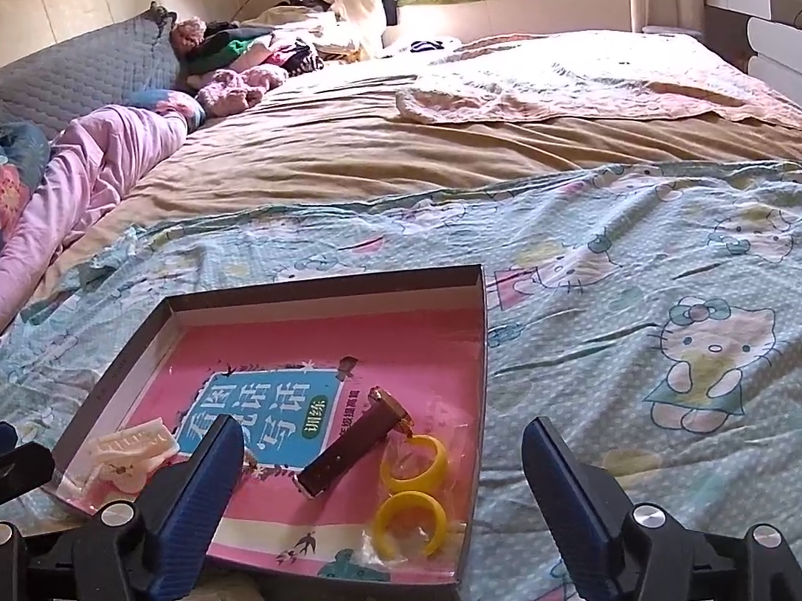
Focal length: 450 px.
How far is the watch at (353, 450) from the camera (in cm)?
23.7
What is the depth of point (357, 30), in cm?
217.3
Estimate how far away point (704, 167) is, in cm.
41.8
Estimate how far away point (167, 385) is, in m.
0.358
